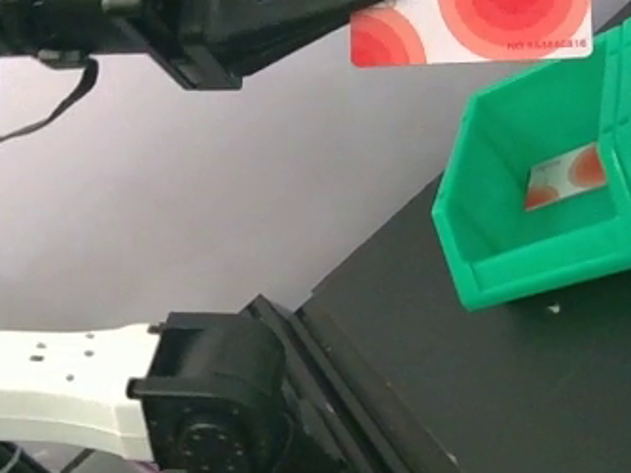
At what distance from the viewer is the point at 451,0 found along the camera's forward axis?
0.270 m

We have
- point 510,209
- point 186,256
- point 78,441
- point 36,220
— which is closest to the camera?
point 78,441

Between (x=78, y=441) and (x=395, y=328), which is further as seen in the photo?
(x=395, y=328)

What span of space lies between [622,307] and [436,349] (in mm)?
127

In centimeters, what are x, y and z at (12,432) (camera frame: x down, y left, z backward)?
(11.0, 16.9, -40.3)

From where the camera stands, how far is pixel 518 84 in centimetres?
55.4

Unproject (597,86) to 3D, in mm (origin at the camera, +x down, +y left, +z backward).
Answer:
(-106, -199, -535)

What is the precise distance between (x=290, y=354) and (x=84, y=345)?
246 millimetres

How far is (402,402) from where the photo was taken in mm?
502

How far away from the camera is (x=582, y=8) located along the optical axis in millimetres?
267

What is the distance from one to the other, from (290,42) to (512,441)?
0.854ft

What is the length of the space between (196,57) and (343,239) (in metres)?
0.493

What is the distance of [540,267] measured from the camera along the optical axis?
45.0 cm

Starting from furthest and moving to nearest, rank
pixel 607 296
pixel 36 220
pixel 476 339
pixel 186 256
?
pixel 186 256 > pixel 36 220 > pixel 476 339 > pixel 607 296

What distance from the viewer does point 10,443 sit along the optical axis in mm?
713

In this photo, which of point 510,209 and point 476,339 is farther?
point 510,209

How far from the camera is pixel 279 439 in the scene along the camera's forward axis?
1.315 ft

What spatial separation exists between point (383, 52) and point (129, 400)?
22.0cm

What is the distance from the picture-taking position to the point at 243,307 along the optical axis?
74.9 cm

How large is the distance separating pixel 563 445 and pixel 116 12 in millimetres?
308

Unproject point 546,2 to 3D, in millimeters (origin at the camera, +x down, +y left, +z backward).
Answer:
(-83, -82, -267)

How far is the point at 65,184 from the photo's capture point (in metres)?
0.664

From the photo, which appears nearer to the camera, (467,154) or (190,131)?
(467,154)
